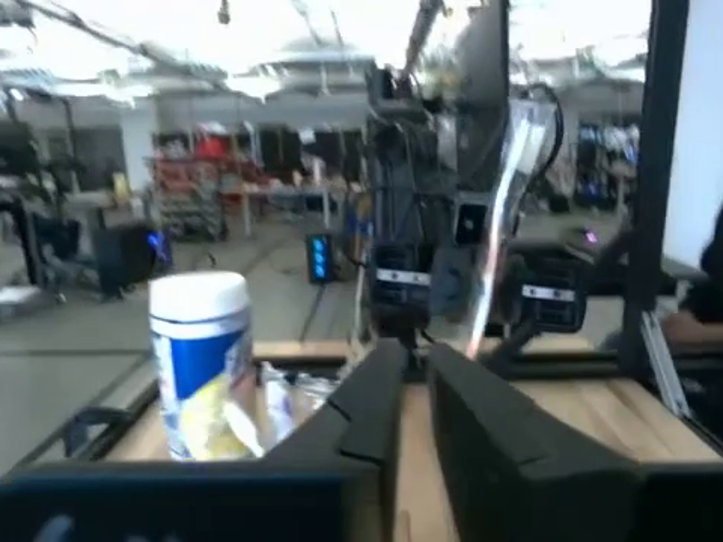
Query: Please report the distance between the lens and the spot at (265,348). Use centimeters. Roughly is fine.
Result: 81 cm
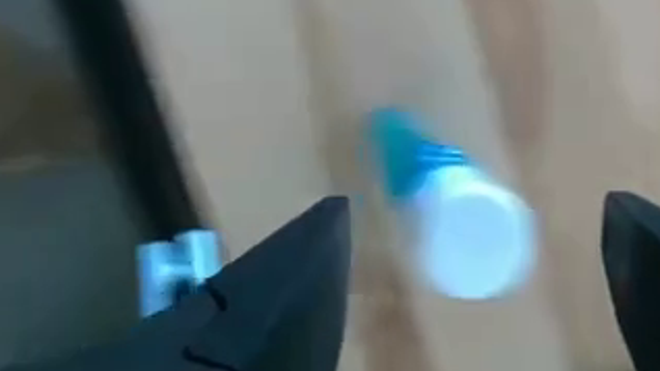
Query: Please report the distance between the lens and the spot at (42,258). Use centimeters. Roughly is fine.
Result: 25 cm
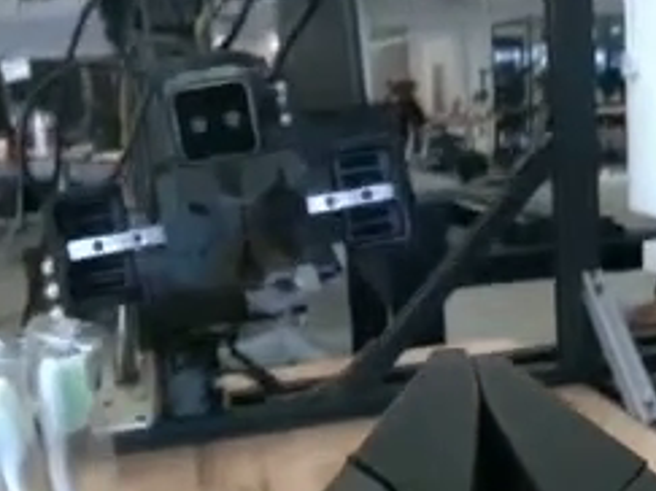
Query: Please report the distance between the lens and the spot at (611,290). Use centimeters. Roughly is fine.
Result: 74 cm
